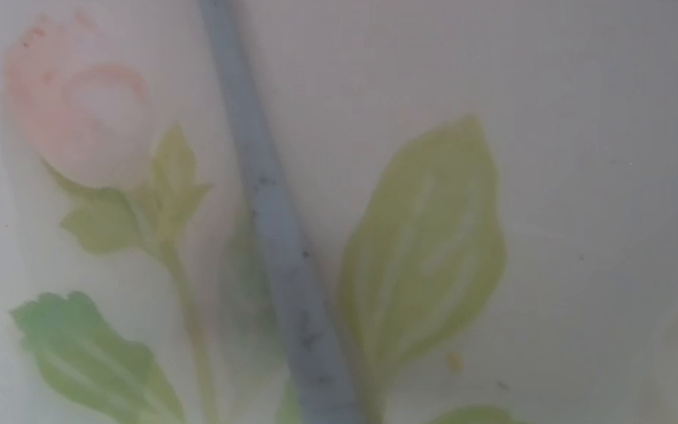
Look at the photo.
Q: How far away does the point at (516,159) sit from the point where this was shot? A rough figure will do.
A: 11 cm.
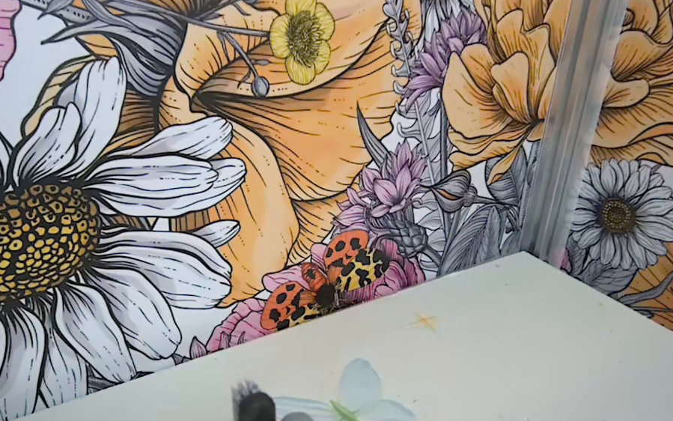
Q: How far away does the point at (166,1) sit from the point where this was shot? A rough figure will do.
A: 35 cm.
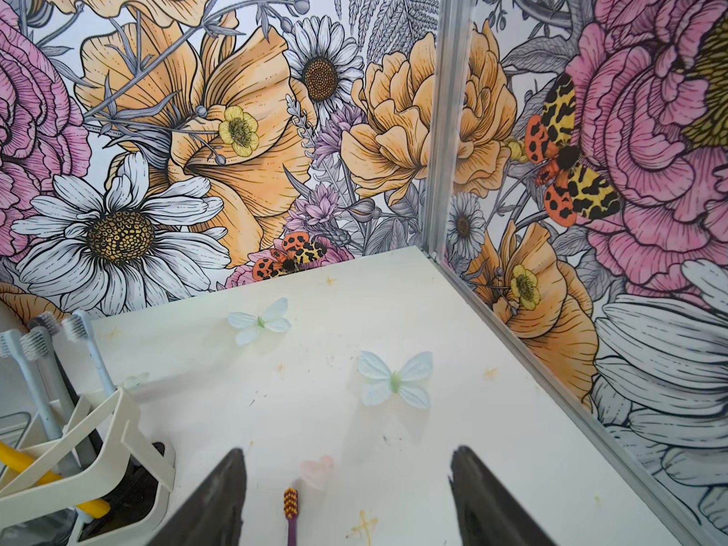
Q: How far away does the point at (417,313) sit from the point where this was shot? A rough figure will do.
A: 50 cm.
